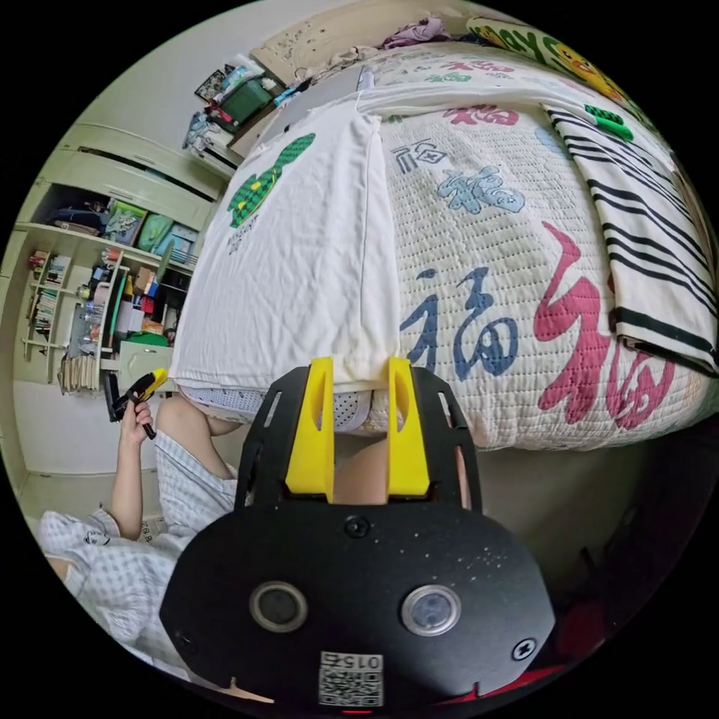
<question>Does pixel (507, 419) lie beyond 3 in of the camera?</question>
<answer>Yep</answer>
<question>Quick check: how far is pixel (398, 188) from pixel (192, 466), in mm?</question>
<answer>Looks like 693 mm.</answer>
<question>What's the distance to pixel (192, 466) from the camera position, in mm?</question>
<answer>It's roughly 393 mm from the lens.</answer>
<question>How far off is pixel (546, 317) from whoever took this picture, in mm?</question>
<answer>It's roughly 128 mm from the lens.</answer>
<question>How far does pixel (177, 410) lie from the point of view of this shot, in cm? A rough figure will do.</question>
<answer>The camera is 46 cm from pixel (177, 410).</answer>
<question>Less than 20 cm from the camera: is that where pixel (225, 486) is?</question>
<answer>Nope</answer>
